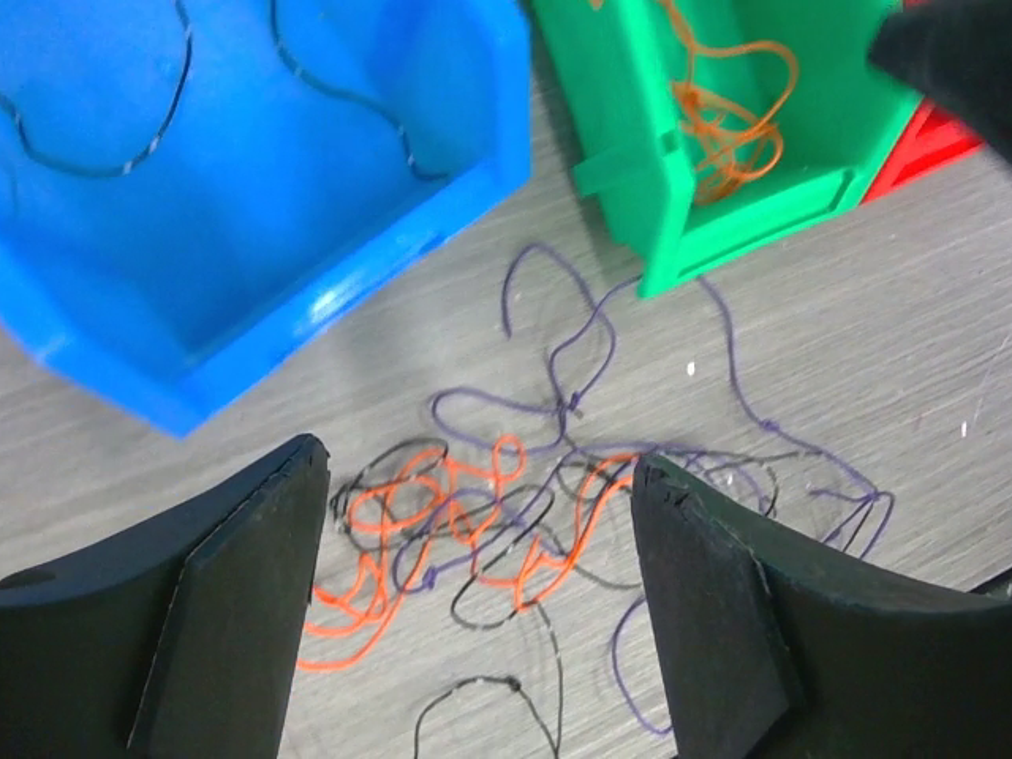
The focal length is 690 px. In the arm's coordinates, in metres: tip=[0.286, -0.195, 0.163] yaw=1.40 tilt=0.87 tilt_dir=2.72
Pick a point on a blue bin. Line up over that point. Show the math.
Blue bin: at (163, 260)
Where the gripper would land: (382, 411)
Error right in the picture ≈ -0.085 m
Error up in the picture ≈ 0.062 m
Picture right, in the arm's axes = (cos(yaw), sin(yaw)) = (cos(1.40), sin(1.40)) = (0.170, 0.985)
Picture up, in the arm's axes = (-sin(yaw), cos(yaw)) = (-0.985, 0.170)
Move = error right × picture right + error up × picture up = -0.085 × (0.170, 0.985) + 0.062 × (-0.985, 0.170) = (-0.076, -0.073) m
Target = tip + move = (0.286, -0.195) + (-0.076, -0.073) = (0.210, -0.268) m
Distance to move = √((-0.076)² + (-0.073)²) = 0.105 m
Lined up to begin with (within 0.02 m)? 0.105 ≥ 0.02, so no
